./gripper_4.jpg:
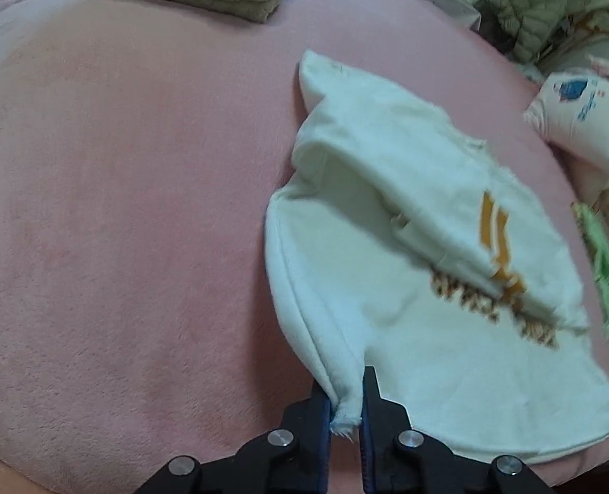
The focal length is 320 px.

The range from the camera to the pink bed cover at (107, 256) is 0.139 m.
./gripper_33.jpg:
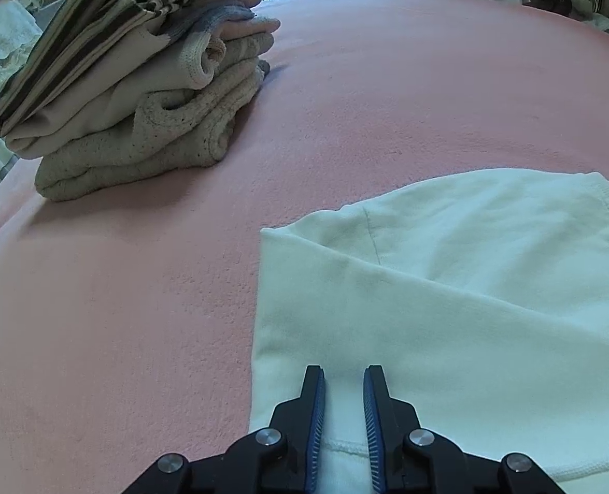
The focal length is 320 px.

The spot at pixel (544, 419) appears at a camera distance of 0.075 m.
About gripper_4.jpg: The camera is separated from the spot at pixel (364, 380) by 0.098 m.
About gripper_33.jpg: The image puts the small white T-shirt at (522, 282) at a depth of 0.110 m.
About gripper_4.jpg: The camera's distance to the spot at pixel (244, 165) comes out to 0.205 m.
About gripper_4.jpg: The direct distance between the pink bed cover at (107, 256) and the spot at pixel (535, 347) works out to 0.376 m.
